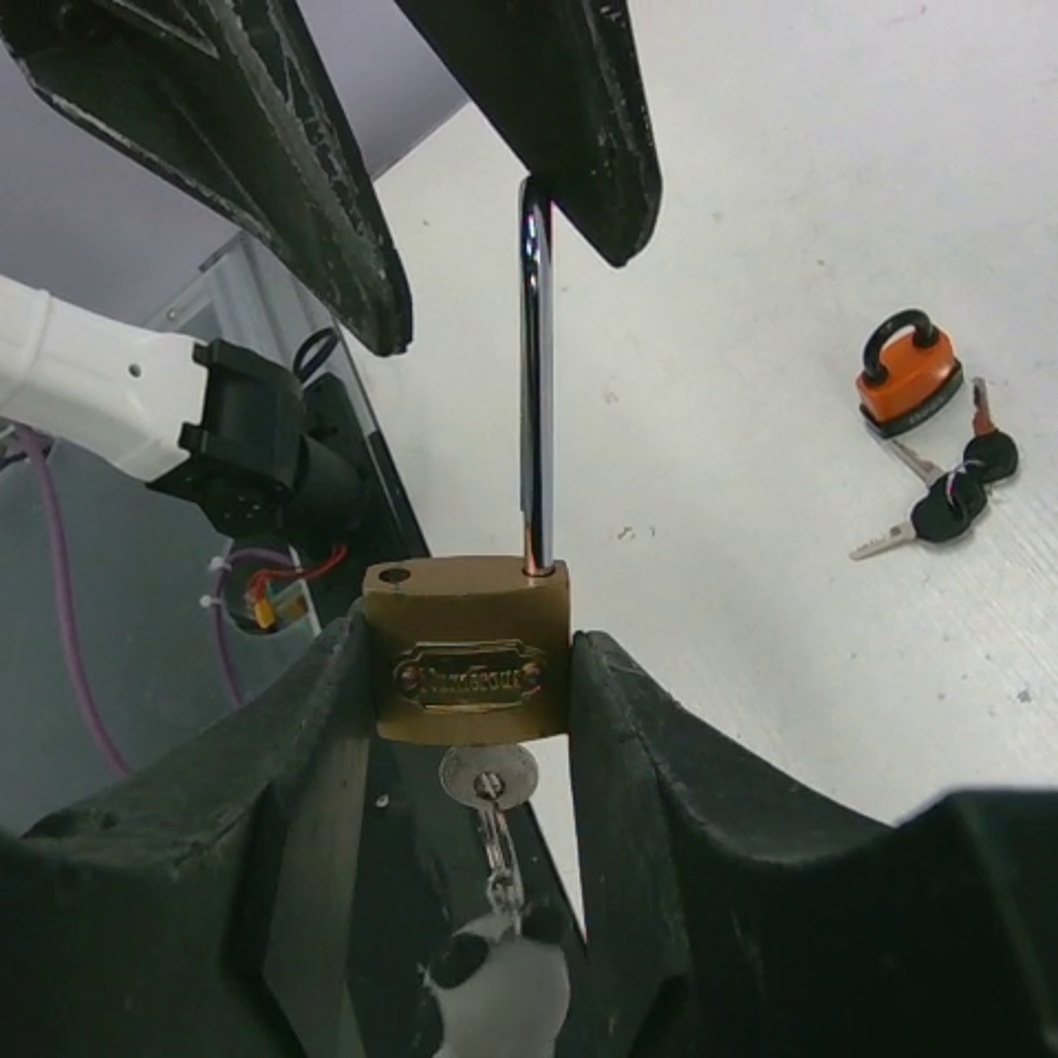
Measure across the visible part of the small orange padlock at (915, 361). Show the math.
Actual span ≈ 4.6 cm
Edge pixels: (863, 409), (944, 335)
Span in the image = √((944 − 863)² + (409 − 335)²) = 110 px
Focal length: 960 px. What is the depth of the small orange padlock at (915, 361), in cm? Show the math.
Distance = focal length × actual span ÷ span in the image = 960 × 4.6 ÷ 110 = 40.1 cm
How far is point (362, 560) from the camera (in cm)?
58.6
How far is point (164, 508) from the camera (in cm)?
71.0
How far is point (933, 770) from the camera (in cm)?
39.9
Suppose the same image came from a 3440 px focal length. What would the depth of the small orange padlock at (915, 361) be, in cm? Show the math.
Distance = focal length × actual span ÷ span in the image = 3440 × 4.6 ÷ 110 = 143.9 cm
